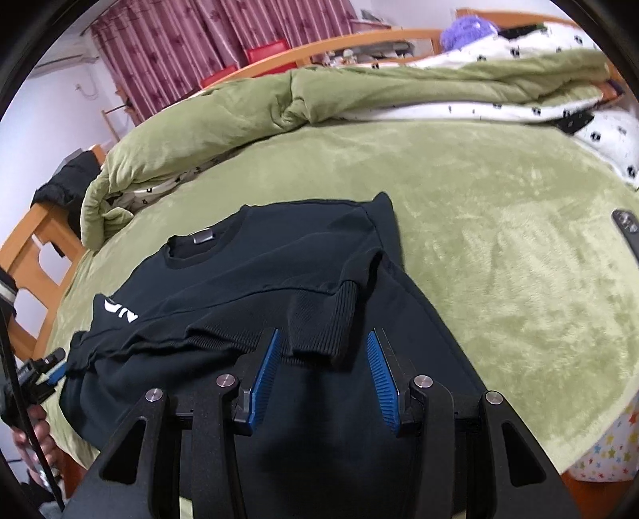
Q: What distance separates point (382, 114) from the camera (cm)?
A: approximately 46.5 cm
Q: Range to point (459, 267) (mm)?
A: approximately 190 mm
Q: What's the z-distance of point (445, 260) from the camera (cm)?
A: approximately 19.9 cm
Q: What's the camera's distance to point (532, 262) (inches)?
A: approximately 6.5 in
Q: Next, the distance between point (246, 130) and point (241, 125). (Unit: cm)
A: approximately 2.1 cm
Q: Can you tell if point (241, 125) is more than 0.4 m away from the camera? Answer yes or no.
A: yes
